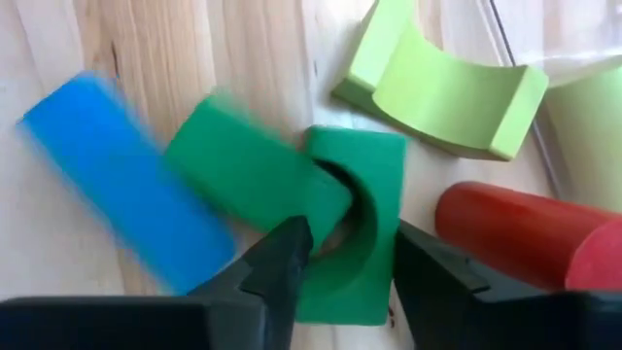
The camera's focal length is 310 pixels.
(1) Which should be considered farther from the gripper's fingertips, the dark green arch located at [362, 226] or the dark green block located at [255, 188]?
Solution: The dark green block.
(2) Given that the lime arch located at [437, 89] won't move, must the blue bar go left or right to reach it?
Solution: Right.
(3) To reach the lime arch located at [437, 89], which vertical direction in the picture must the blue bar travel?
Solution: Up.
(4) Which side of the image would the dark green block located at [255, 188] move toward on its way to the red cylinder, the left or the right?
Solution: Right.
